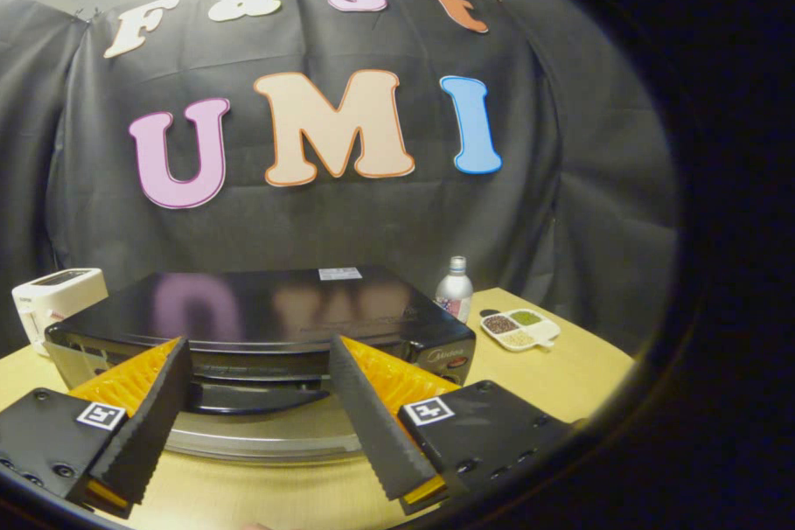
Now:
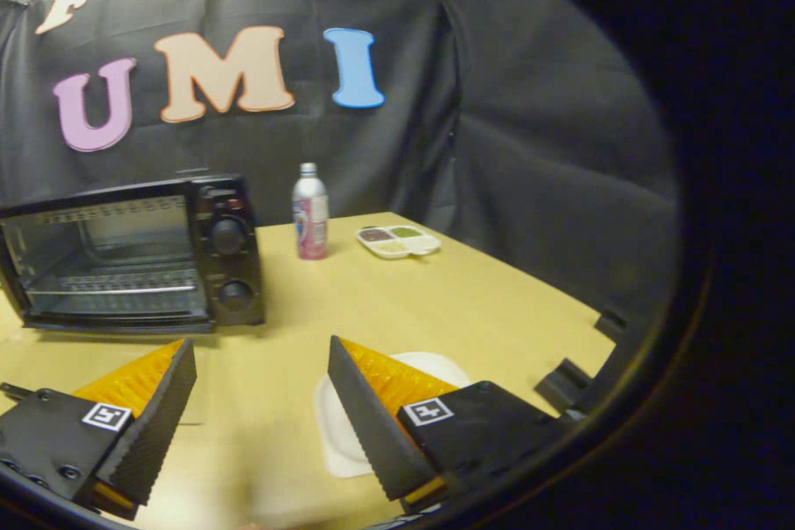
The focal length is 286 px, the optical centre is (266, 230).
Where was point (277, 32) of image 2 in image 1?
[392, 79]
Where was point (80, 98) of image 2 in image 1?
[163, 142]
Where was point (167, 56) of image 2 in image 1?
[270, 101]
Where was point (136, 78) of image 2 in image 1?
[230, 124]
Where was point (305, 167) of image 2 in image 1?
[455, 263]
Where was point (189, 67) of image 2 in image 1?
[297, 117]
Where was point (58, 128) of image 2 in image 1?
[135, 175]
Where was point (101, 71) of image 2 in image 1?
[187, 111]
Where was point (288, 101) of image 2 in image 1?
[409, 165]
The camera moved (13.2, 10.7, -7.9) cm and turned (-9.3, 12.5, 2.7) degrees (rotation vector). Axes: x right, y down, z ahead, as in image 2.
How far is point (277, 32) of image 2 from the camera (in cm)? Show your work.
In image 1: (392, 79)
Lens distortion: too large to triangulate
Depth ~ 60.7 cm
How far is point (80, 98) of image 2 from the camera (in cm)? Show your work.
In image 1: (163, 142)
Lens distortion: too large to triangulate
Depth ~ 61.7 cm
